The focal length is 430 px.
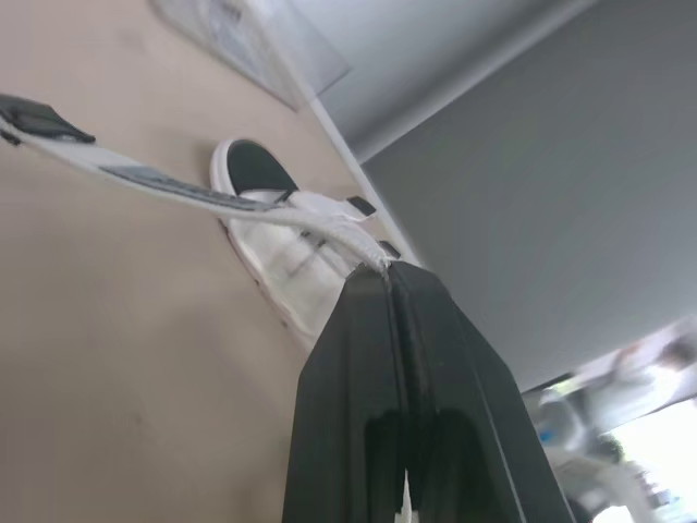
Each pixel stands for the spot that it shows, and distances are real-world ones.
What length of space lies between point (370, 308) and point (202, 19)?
488 mm

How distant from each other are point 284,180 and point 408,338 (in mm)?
275

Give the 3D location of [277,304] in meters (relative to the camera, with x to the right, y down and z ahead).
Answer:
(-0.048, 0.028, 0.284)

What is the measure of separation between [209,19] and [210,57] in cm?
4.4

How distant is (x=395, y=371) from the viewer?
0.062 meters

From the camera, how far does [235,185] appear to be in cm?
27.7

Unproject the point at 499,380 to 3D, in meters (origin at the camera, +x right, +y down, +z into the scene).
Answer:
(0.022, 0.017, 0.062)

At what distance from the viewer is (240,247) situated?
0.281m

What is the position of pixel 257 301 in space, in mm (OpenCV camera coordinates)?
(-64, 27, 299)

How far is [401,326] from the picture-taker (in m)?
0.072

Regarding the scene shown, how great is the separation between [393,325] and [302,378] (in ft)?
0.056

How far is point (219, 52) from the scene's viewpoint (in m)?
0.463

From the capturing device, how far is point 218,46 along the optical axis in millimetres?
462

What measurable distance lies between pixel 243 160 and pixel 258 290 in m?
0.091

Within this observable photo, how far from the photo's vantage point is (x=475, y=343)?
0.220 ft

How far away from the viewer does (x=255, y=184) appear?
29.6 centimetres

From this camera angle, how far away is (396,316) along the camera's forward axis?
0.244 feet
